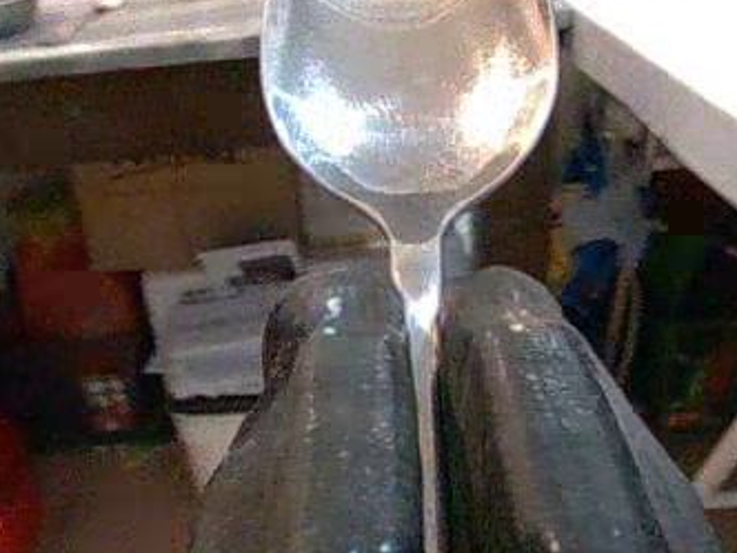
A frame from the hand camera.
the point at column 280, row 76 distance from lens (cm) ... 12.1
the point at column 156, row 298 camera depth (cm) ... 128.1
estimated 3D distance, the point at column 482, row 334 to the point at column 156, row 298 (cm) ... 123.9
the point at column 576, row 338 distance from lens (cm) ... 8.6
